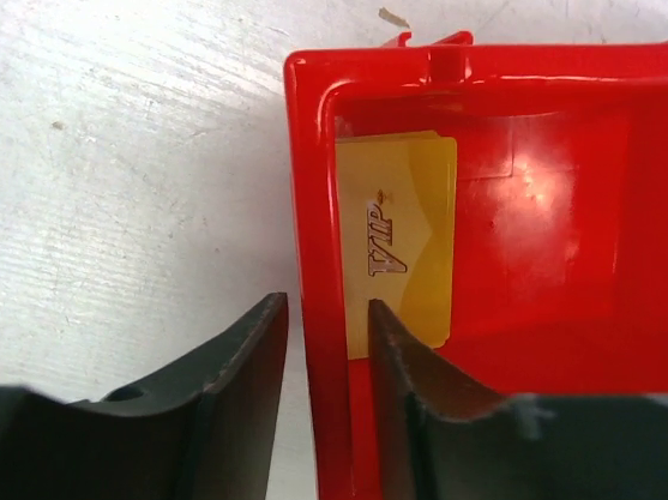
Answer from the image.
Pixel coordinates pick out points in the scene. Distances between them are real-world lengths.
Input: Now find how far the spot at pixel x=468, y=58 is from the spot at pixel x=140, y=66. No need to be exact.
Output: approximately 11 cm
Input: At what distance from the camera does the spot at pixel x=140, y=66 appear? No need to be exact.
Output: approximately 16 cm
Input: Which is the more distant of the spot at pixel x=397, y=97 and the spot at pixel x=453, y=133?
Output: the spot at pixel x=453, y=133
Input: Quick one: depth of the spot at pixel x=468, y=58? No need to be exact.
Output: approximately 10 cm
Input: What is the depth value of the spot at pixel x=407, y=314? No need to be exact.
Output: approximately 19 cm
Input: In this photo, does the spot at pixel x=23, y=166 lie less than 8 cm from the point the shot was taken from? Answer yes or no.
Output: no
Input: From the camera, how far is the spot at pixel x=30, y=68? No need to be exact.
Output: approximately 16 cm
